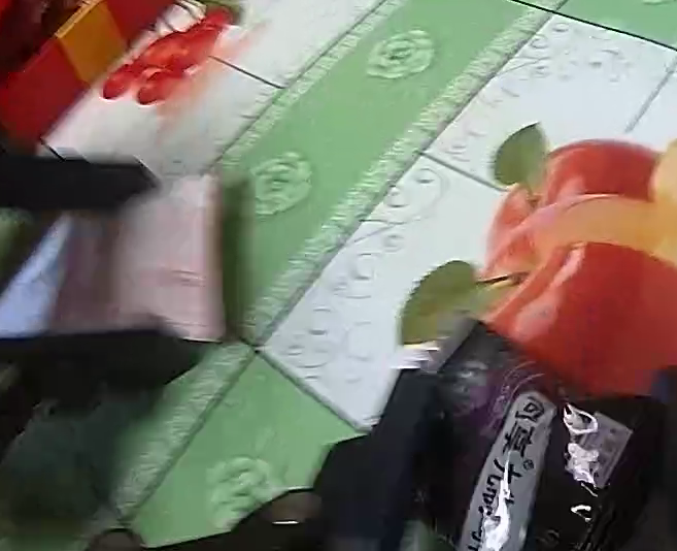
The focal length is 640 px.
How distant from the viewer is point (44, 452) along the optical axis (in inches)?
6.66

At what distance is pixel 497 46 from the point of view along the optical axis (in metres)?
0.181

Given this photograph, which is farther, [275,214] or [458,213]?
[275,214]

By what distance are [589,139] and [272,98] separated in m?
0.104

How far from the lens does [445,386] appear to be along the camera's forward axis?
0.119 m

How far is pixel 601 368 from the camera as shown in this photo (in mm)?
124

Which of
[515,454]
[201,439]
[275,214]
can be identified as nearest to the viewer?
[515,454]

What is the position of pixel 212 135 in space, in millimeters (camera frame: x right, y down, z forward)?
(-43, -45, 206)

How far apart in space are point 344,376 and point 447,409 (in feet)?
0.116

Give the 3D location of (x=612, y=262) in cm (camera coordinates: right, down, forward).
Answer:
(6.2, -0.2, 13.4)

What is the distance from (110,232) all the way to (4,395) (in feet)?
0.226

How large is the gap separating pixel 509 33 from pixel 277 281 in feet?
0.339

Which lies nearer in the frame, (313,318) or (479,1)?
(313,318)

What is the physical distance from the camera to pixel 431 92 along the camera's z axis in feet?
0.592

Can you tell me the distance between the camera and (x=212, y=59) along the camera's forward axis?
23.0cm

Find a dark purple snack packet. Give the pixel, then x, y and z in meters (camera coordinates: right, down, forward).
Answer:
[539,470], at (0.033, 0.034, 0.101)

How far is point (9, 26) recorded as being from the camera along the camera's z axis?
0.234 m

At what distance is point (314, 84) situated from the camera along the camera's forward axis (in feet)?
0.658
